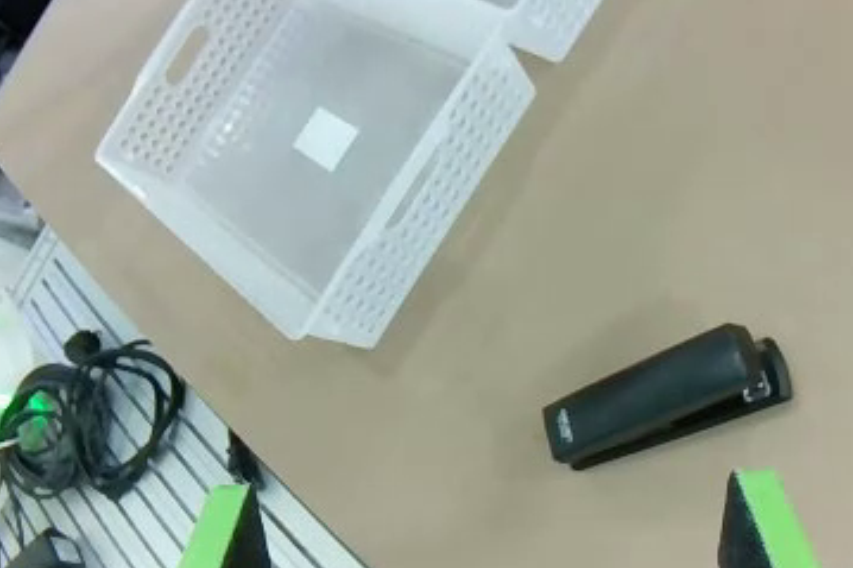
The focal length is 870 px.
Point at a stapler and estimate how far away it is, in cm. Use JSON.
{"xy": [671, 393], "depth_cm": 38.2}
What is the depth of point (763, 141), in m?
0.450
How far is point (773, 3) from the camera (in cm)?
47.4
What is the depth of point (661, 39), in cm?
50.3
